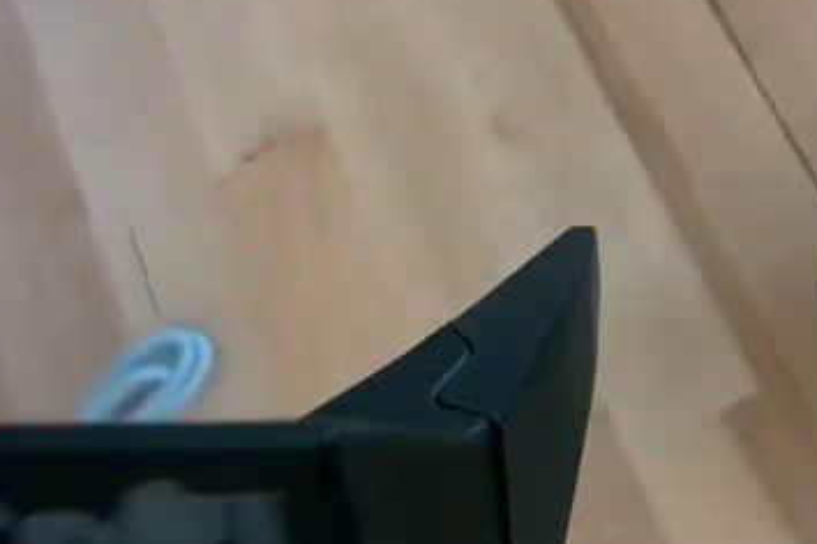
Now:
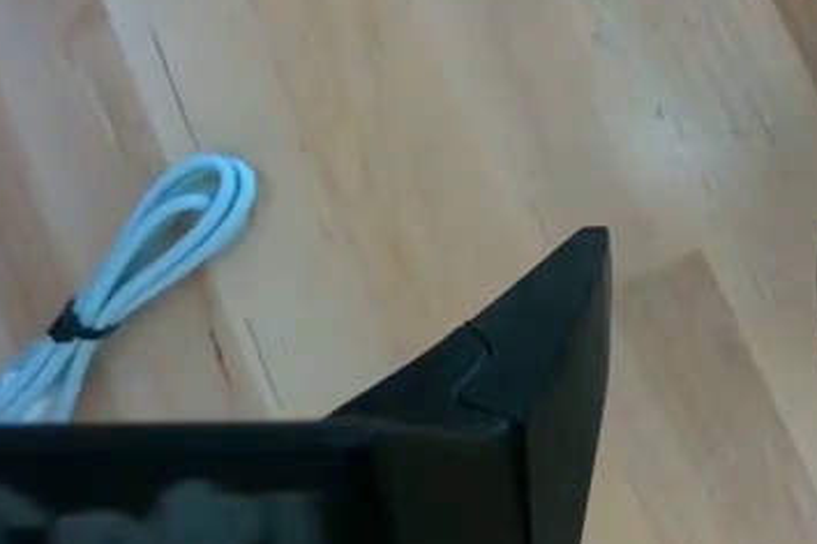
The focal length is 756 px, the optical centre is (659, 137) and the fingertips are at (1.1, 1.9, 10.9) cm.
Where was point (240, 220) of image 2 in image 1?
[198, 387]
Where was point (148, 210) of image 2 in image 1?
[113, 381]
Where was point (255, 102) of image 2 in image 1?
[216, 280]
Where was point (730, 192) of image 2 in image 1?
[614, 346]
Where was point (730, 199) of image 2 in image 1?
[614, 351]
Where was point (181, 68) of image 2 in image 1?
[150, 249]
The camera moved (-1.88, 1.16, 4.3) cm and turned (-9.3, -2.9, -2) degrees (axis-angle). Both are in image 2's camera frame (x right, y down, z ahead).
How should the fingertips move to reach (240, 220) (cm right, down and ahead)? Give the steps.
In image 1: (198, 387)
Lens distortion: small, but the point shifts too little to triangulate reliably
Depth ≈ 20.7 cm
Right of the camera = (x - centre x) × depth / focal length = (240 - 659) × 20.7 / 756 = -11.5 cm
Down from the camera = (y - centre y) × depth / focal length = (220 - 137) × 20.7 / 756 = 2.3 cm
From the fingertips = (right, down, depth) - fingertips = (-11.5, 2.3, 20.7) - (1.1, 1.9, 10.9) = (-12.6, 0.4, 9.8) cm
Between the fingers? no
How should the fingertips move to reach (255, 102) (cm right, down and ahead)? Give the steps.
In image 1: (216, 280)
Lens distortion: small, but the point shifts too little to triangulate reliably
Depth ≈ 21.6 cm
Right of the camera ≈ -11.7 cm
Down from the camera ≈ -1.0 cm
From the fingertips = (right, down, depth) - fingertips = (-11.7, -1.0, 21.6) - (1.1, 1.9, 10.9) = (-12.8, -2.9, 10.7) cm
Between the fingers? no
